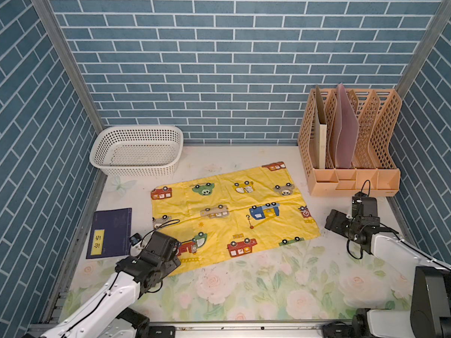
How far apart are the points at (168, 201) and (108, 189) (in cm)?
24.8
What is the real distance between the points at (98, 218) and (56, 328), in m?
0.568
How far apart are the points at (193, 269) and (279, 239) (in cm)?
30.3
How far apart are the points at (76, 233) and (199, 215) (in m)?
0.459
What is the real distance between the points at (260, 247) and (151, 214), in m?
0.412
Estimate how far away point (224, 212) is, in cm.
100.3
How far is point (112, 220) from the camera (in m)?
0.984
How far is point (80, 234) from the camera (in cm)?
101.1
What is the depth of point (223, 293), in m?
0.836
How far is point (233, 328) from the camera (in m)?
0.785
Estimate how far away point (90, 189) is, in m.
1.125
